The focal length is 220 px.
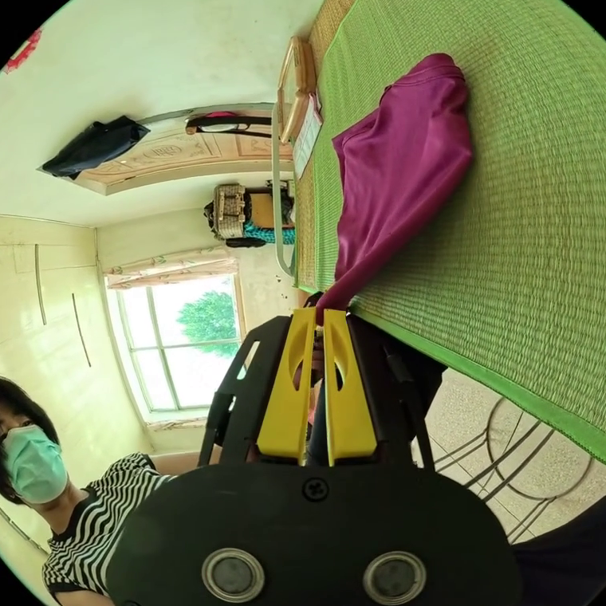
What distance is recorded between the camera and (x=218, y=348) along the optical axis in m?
3.278

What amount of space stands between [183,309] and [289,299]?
1.583 meters

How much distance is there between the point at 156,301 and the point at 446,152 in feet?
11.888

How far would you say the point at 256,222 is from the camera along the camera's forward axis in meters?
2.308

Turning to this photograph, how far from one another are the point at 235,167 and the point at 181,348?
2688 millimetres

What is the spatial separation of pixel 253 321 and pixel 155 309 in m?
1.536

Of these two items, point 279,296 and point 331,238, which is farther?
point 279,296

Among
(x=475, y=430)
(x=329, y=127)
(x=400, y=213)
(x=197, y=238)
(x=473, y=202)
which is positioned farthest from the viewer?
(x=197, y=238)

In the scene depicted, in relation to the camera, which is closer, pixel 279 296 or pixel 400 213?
pixel 400 213

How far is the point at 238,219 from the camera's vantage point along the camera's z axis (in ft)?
7.084

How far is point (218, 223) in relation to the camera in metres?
2.141

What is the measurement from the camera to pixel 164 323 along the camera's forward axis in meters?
3.045

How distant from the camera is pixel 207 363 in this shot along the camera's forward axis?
3.299m

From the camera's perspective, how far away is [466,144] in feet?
0.508

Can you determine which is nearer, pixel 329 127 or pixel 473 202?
pixel 473 202

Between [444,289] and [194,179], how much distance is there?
234.0cm

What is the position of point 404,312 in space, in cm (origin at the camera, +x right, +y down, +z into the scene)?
(14.0, 1.3, 28.9)

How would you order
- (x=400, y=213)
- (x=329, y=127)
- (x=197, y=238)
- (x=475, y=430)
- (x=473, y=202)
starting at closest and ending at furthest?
(x=473, y=202) → (x=400, y=213) → (x=329, y=127) → (x=475, y=430) → (x=197, y=238)

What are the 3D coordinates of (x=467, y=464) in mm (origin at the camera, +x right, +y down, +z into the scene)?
(713, 700, 646)

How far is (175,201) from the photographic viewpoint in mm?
2317

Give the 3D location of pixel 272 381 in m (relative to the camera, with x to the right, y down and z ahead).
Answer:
(-0.011, 0.028, 0.078)

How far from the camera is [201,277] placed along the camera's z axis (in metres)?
2.830

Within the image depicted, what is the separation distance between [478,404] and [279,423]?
3.203 ft
